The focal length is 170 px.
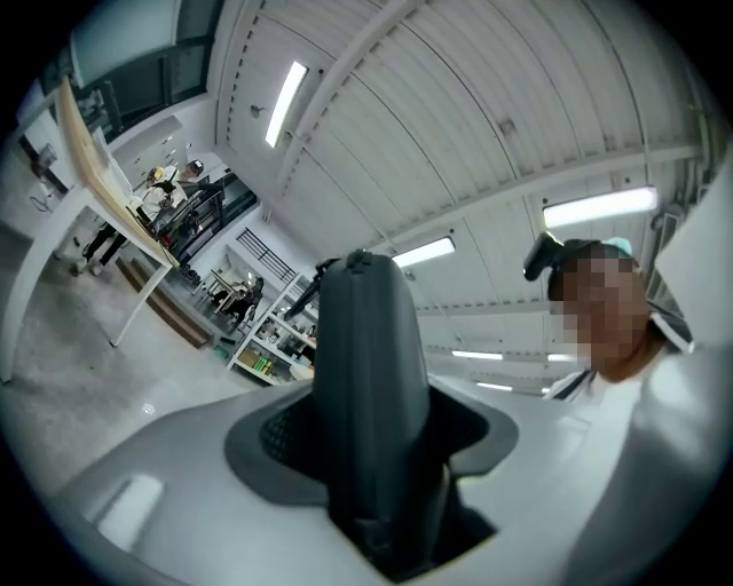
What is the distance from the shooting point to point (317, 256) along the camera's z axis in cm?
396.0

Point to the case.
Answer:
[369, 367]

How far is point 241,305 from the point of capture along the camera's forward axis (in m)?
2.925
